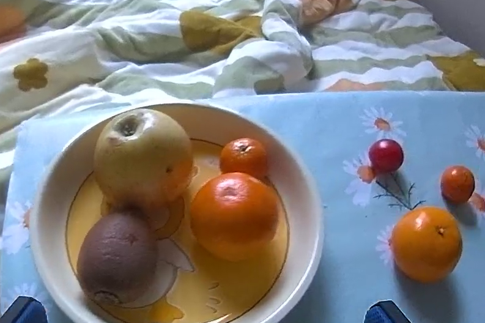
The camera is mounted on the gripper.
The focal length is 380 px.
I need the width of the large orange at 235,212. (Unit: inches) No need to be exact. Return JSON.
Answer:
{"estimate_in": 2}
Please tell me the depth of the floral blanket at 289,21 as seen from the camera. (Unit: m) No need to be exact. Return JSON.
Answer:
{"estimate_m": 0.71}
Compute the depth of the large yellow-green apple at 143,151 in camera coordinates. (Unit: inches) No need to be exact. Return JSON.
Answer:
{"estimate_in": 9}
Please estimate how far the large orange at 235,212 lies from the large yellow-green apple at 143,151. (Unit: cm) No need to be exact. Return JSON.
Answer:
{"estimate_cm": 7}
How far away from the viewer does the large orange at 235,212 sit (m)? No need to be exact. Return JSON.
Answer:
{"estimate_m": 0.23}
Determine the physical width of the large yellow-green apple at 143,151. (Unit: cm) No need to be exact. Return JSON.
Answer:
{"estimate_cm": 7}
